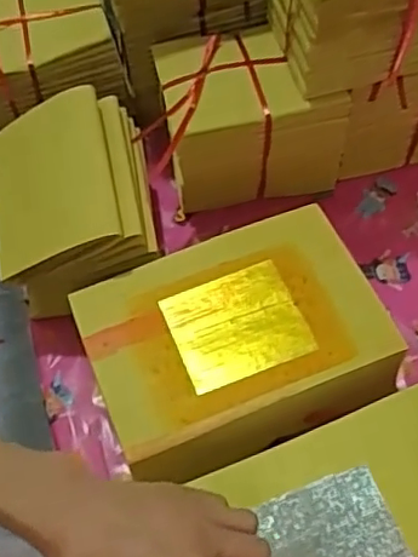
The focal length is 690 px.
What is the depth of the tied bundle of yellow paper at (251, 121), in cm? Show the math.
Endpoints: (175, 149), (348, 122)
True size: about 17.3 cm
Size in the image = sqrt((348 - 175)^2 + (149 - 122)^2) = 175 px
Distance from the camera = focal length * true size / size in the image = 690 * 17.3 / 175 = 68.2 cm
